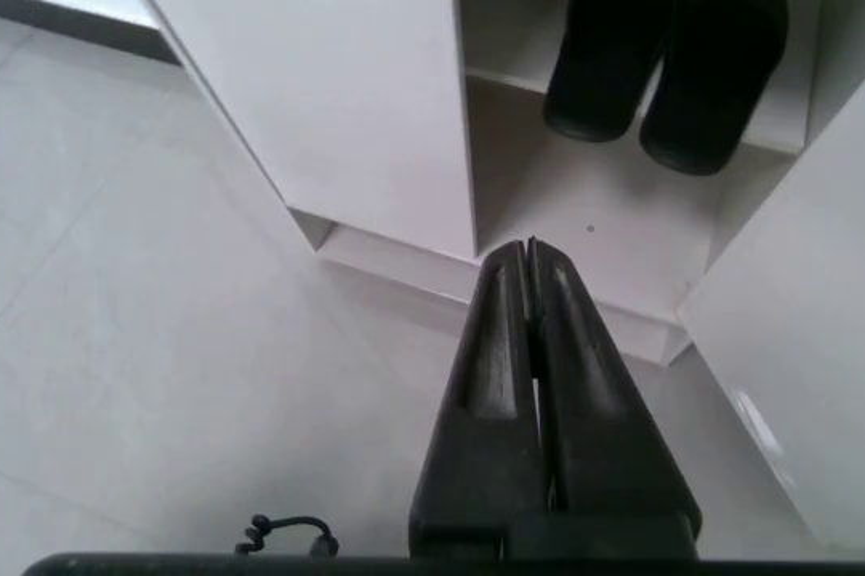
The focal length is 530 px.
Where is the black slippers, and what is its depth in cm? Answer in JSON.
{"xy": [604, 72], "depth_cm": 45.4}
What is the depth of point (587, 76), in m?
0.457
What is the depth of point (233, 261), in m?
0.833
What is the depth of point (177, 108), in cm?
96.0
